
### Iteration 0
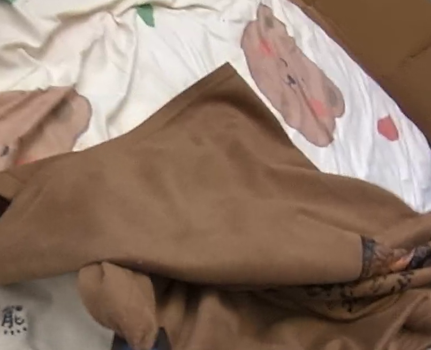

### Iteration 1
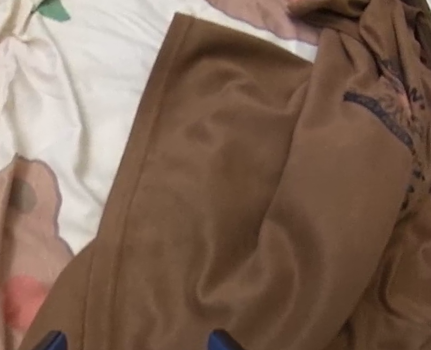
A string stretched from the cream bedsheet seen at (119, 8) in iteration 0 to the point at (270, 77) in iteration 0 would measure 0.22 m.

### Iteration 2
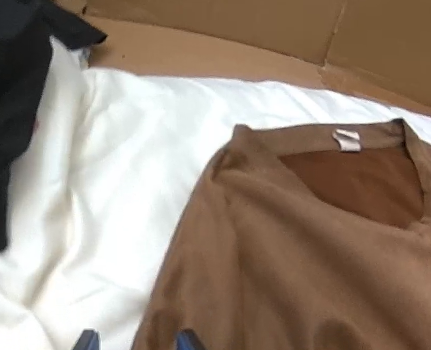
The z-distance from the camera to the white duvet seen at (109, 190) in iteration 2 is 0.24 m.
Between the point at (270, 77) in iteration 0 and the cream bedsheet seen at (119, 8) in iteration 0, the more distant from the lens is the point at (270, 77) in iteration 0.

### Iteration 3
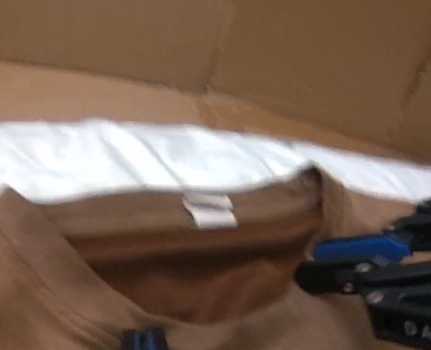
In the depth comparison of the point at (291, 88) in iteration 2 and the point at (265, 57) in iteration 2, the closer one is the point at (291, 88) in iteration 2.
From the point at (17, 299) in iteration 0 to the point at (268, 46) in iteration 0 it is 0.48 m.
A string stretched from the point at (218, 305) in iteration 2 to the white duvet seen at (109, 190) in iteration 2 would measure 0.11 m.
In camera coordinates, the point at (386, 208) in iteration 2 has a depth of 0.27 m.
